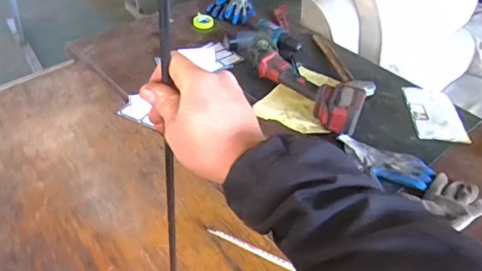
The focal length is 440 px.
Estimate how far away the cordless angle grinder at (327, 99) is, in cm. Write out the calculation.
Edges: (253, 58), (361, 110)
True size ~ 31.4 cm
Apparent size = sqrt((361 - 253)**2 + (110 - 58)**2) = 120 px
Depth = focal length * true size / apparent size = 440 * 31.4 / 120 = 115.1 cm
